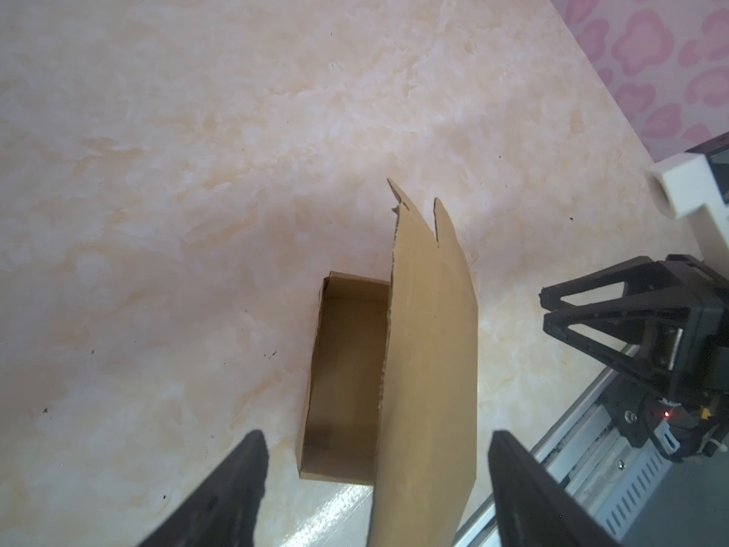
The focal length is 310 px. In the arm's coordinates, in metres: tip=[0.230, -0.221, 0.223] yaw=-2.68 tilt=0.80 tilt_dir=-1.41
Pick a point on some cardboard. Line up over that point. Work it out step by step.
Cardboard: pixel (390, 409)
Going straight down, the gripper lands at: (370, 438)
Error right in the picture ≈ 0.008 m
Error up in the picture ≈ 0.009 m
Picture right, in the arm's axes = (cos(yaw), sin(yaw)) = (cos(-2.68), sin(-2.68)) = (-0.895, -0.445)
Picture up, in the arm's axes = (-sin(yaw), cos(yaw)) = (0.445, -0.895)
Move = error right * picture right + error up * picture up = 0.008 * (-0.895, -0.445) + 0.009 * (0.445, -0.895) = (-0.003, -0.012) m
New position = tip + move = (0.230, -0.221) + (-0.003, -0.012) = (0.227, -0.233) m
Distance to move = sqrt((-0.003)^2 + (-0.012)^2) = 0.012 m
Already lined up (within 0.02 m)? 0.012 < 0.02, so yes
